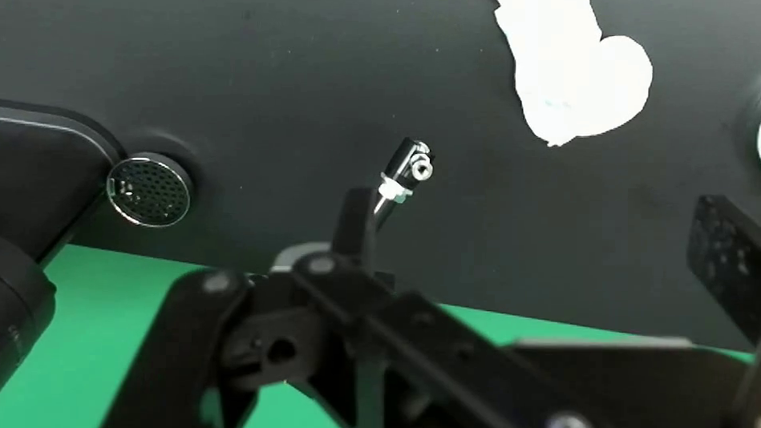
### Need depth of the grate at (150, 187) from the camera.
About 0.646 metres.

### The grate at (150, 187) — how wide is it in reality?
About 0.090 metres.

